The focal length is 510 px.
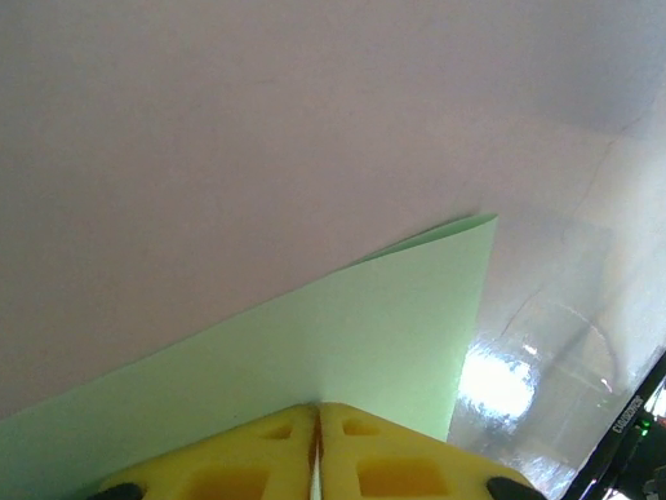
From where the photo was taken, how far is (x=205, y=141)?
0.056m

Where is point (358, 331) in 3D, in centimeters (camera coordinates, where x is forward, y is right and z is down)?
(9.4, 0.5, 1.5)

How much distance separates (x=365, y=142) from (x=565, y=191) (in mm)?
87

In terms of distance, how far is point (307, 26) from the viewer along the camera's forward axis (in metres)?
0.060

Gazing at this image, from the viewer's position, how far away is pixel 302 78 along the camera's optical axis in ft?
0.204

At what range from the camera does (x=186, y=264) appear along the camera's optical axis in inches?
2.38

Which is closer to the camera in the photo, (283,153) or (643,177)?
(283,153)

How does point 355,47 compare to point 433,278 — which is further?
point 433,278

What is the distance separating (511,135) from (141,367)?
0.084 m

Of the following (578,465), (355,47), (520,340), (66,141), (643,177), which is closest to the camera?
(66,141)

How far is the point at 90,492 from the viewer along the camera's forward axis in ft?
0.212

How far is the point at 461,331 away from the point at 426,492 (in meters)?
0.060

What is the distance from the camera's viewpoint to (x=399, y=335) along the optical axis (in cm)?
10.5

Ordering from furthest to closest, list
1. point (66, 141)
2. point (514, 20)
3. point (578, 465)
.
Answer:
point (578, 465) > point (514, 20) > point (66, 141)

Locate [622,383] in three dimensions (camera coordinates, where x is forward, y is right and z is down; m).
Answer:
(0.358, 0.198, 0.091)

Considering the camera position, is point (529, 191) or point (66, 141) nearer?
point (66, 141)

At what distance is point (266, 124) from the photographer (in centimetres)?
6.1

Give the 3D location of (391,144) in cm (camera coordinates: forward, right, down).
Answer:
(7.9, 0.9, -1.6)

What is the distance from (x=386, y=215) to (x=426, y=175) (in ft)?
0.036

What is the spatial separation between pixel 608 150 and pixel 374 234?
0.101m

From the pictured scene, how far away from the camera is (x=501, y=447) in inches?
8.03

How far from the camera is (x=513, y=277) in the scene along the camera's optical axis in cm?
13.8

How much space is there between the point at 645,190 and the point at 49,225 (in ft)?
0.697
